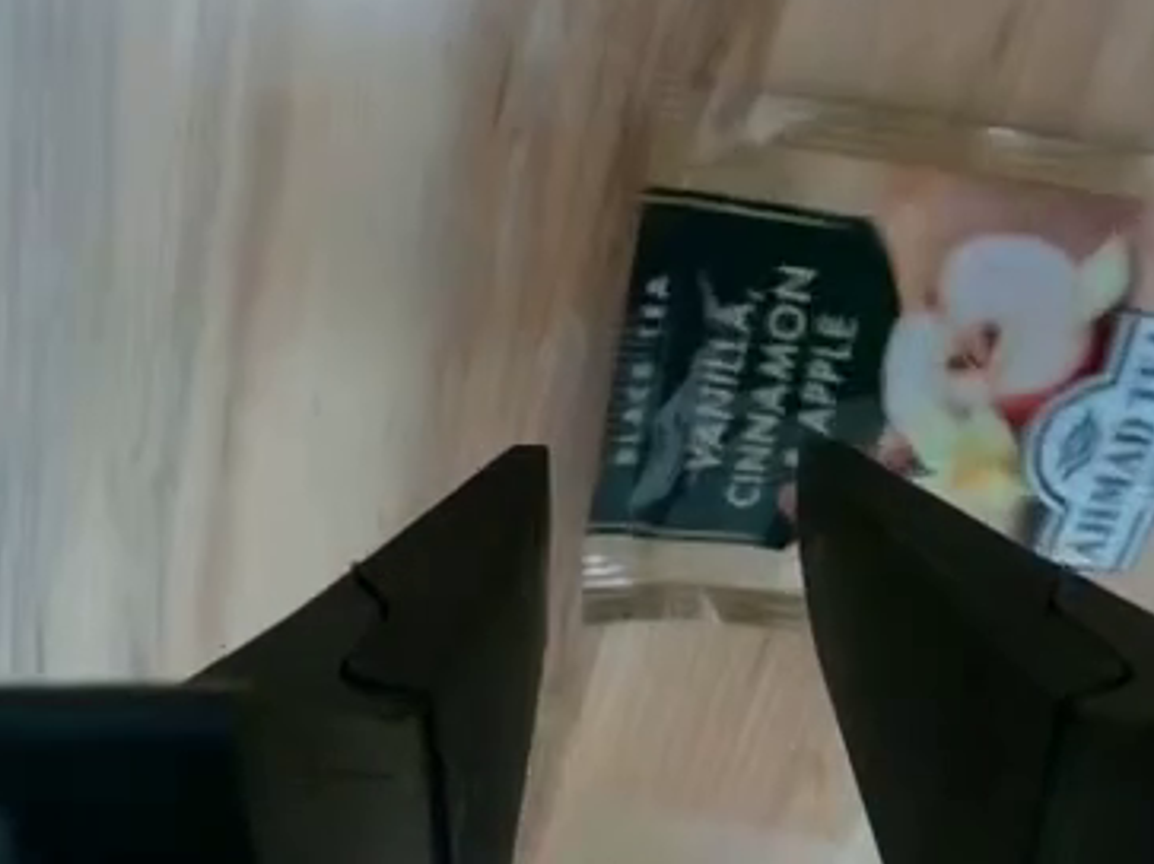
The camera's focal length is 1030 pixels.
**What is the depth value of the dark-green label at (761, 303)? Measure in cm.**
11.3 cm

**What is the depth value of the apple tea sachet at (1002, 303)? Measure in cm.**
11.3 cm

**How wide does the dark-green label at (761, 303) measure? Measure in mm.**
30 mm

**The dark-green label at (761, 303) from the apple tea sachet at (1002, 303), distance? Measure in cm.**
2.7 cm

